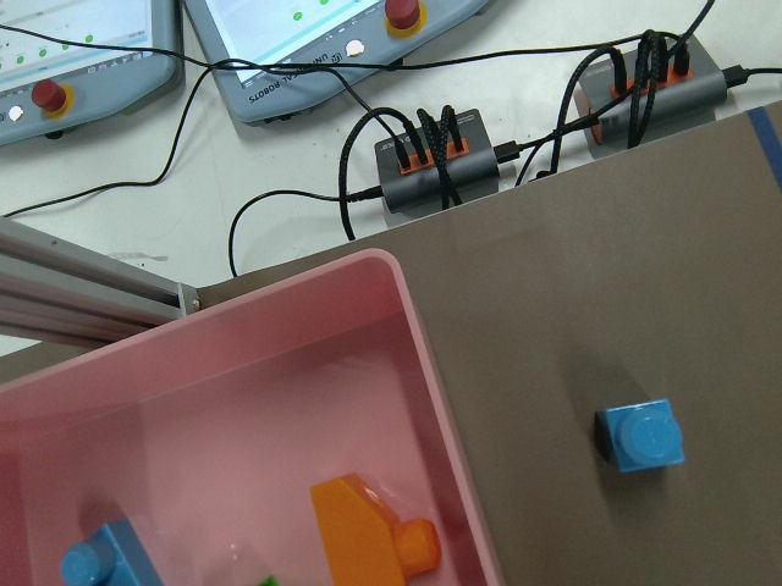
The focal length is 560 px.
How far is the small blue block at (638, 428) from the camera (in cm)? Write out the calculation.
Actual span ≈ 3.0 cm
Edges: (634, 404), (645, 468)
Apparent span = √((645 - 634)² + (468 - 404)²) = 65 px
Distance = focal length × actual span / apparent span = 560 × 3.0 / 65 = 25.8 cm
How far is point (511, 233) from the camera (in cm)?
35.4
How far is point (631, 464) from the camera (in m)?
0.277
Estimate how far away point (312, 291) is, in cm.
28.2
